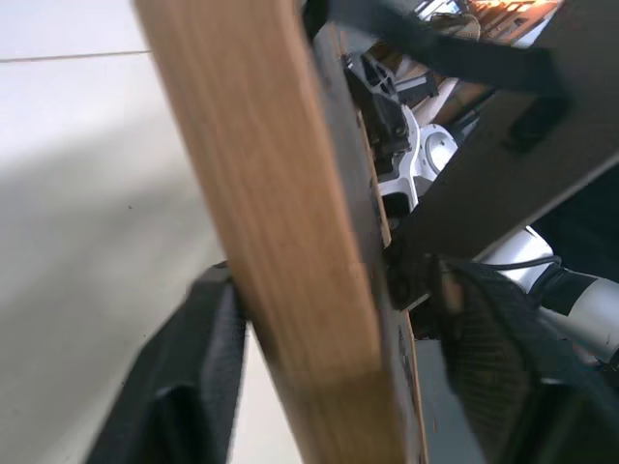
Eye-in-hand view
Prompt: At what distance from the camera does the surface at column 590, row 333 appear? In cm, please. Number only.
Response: 31.5

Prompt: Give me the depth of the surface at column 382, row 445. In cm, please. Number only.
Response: 8.5

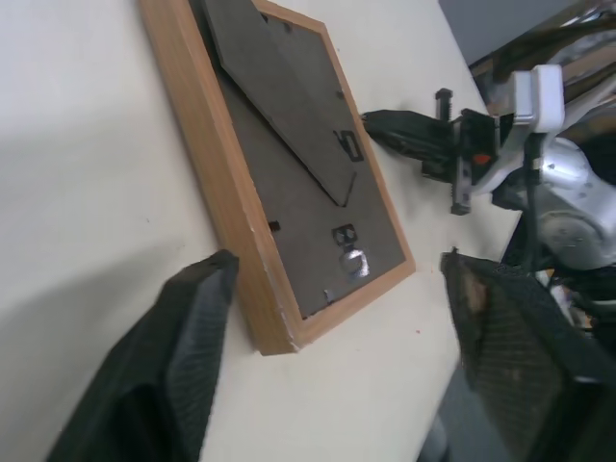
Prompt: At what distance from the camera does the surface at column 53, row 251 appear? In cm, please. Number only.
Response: 11.7

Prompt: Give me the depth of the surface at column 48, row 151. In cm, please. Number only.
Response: 12.4

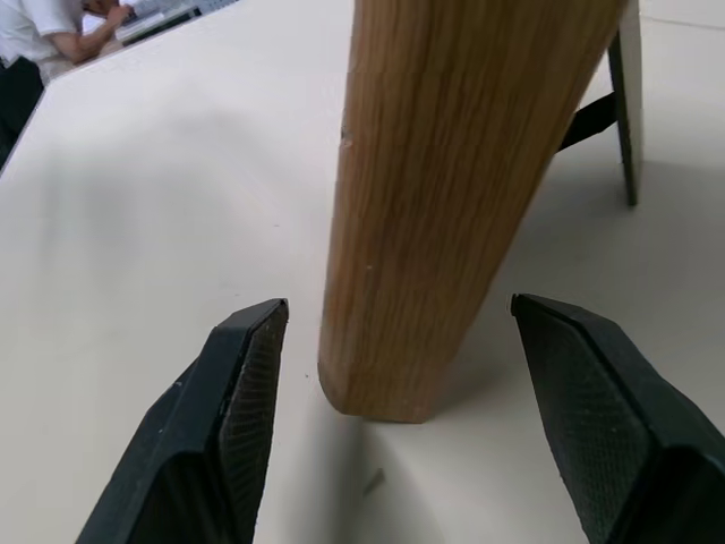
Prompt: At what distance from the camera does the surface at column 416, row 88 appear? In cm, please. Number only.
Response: 6.1

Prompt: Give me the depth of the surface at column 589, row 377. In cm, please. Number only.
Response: 7.0

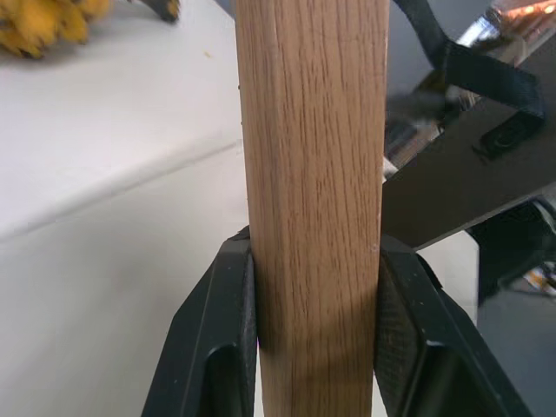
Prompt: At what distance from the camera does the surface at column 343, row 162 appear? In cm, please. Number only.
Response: 7.2

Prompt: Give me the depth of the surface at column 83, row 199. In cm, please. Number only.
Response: 25.2

